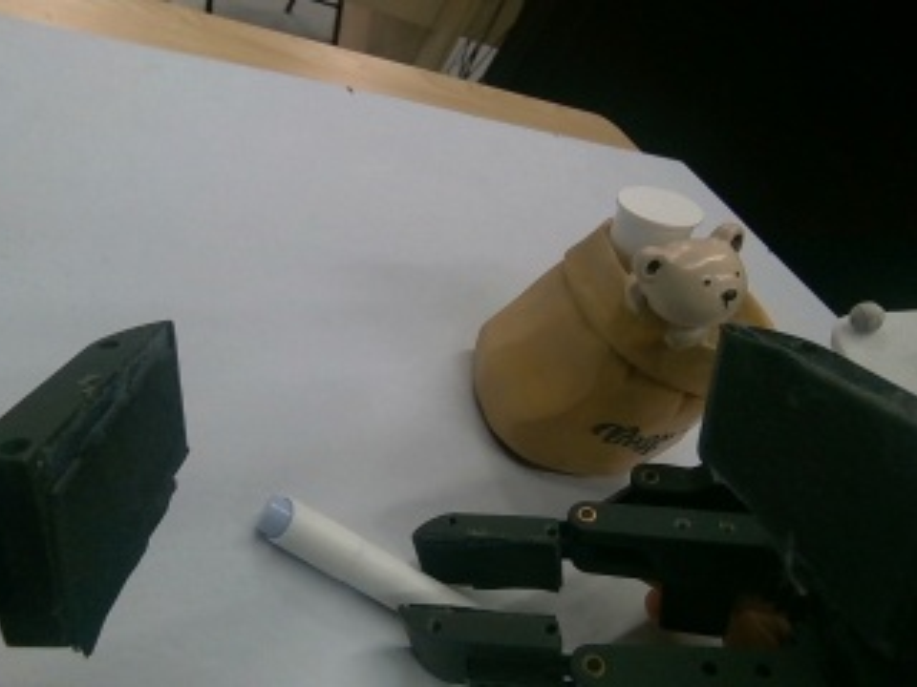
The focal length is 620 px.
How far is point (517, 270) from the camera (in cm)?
32.7
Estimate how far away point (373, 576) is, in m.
0.165
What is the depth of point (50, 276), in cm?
19.3
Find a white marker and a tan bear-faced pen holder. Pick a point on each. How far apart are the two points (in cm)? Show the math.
White marker: pixel (296, 525), depth ≈ 16.3 cm
Tan bear-faced pen holder: pixel (591, 385), depth ≈ 20.3 cm
Gap in the image plane ≈ 9.8 cm
Depth gap = 20.3 - 16.3 = 4.0 cm
Distance = √(gap in the image plane² + depth gap²) = √(9.8² + 4.0²) = 10.6 cm
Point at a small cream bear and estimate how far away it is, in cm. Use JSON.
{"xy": [689, 270], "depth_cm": 17.0}
